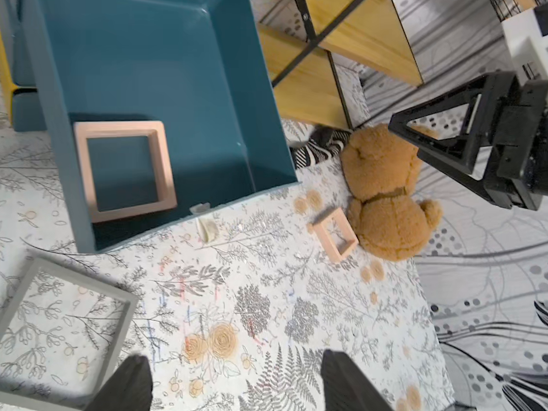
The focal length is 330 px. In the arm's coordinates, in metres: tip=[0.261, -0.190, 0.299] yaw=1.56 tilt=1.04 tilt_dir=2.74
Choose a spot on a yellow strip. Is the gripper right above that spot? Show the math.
Yellow strip: at (7, 84)
Where the gripper would land: (67, 357)
Offset right in the picture ≈ -0.106 m
Offset up in the picture ≈ 0.222 m
Picture right, in the arm's axes = (cos(yaw), sin(yaw)) = (cos(1.56), sin(1.56)) = (0.011, 1.000)
Picture up, in the arm's axes = (-sin(yaw), cos(yaw)) = (-1.000, 0.011)
Move = offset right × picture right + offset up × picture up = -0.106 × (0.011, 1.000) + 0.222 × (-1.000, 0.011) = (-0.223, -0.104) m
Goal = tip + move = (0.261, -0.190) + (-0.223, -0.104) = (0.038, -0.294) m
Length of the move = √((-0.223)² + (-0.104)²) = 0.246 m
Lined up (within 0.02 m)? 0.246 ≥ 0.02, so no
